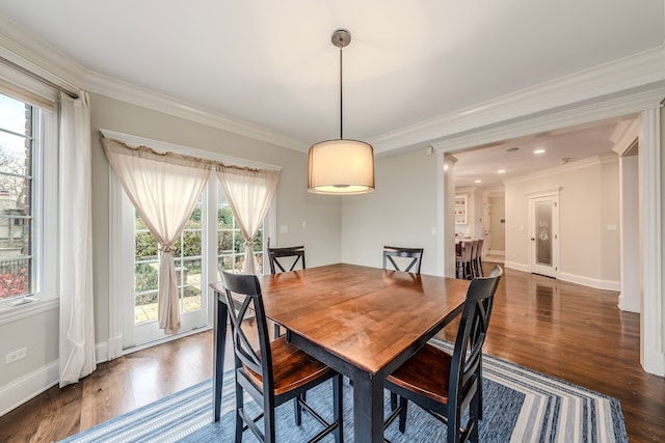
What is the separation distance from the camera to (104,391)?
1.83 m

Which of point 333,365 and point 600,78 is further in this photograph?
point 600,78

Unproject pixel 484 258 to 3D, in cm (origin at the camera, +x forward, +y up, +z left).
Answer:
(852, -128, -520)

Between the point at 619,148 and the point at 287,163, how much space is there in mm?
4742

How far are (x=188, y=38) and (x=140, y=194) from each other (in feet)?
4.78

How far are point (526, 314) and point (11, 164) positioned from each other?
5356 mm

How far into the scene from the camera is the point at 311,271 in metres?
2.31

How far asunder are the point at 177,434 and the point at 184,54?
8.40 ft

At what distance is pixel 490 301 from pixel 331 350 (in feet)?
3.11

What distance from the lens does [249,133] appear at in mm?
3207

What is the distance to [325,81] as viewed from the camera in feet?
7.27

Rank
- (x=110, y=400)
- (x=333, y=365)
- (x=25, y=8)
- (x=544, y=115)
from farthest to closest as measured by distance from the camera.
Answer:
(x=544, y=115)
(x=110, y=400)
(x=25, y=8)
(x=333, y=365)

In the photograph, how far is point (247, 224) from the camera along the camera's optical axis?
3.19m

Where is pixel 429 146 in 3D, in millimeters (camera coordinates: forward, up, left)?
(3352, 1006, -1307)

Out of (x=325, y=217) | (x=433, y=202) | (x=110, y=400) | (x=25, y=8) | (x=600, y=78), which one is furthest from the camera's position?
(x=325, y=217)

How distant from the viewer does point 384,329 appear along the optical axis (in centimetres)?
105

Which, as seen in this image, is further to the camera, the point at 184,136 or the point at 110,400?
the point at 184,136

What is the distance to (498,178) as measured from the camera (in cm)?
667

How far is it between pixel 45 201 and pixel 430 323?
2.81 m

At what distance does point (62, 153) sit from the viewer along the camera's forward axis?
1.92m

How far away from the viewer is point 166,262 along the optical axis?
251cm

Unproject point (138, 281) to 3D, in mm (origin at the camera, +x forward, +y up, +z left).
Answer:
(2455, -594, 1910)

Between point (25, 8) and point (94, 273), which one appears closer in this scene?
point (25, 8)
